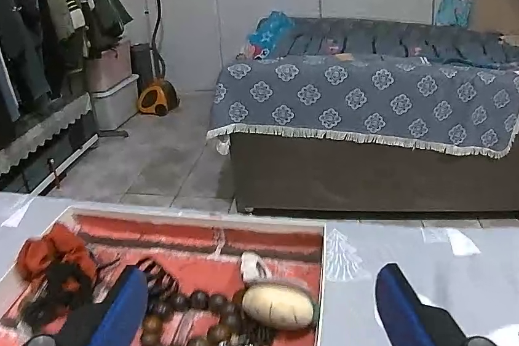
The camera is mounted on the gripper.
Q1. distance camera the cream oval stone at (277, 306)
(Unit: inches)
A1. 11in.

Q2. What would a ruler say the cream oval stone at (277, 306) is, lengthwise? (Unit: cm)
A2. 6cm.

